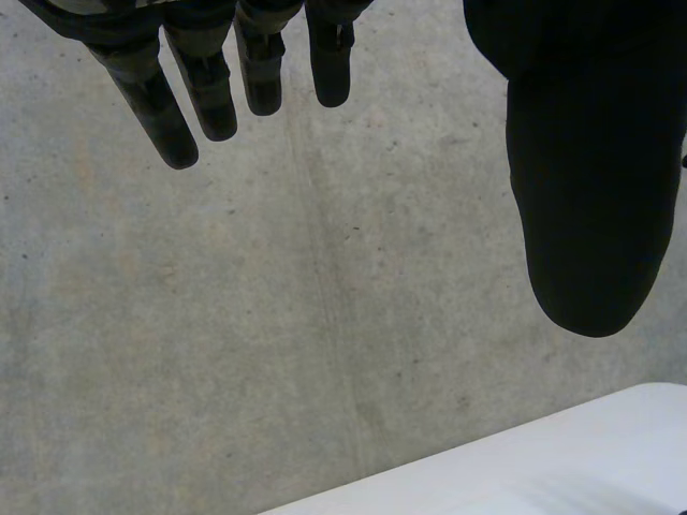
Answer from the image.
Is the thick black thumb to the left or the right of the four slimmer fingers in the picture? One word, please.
Right
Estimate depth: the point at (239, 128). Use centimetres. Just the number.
72.1
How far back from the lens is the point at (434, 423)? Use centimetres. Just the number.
75.5
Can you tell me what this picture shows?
Dark robotic fingers and a thumb reach into view from the top, with a grey, stained concrete surface behind them and a smooth white surface at the lower right.
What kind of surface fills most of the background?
Grey concrete floor
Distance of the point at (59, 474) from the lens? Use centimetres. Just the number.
60.3
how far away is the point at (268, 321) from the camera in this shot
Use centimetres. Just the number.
70.1
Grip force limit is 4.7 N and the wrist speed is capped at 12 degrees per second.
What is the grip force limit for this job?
The grip force limit is 4.7 N.
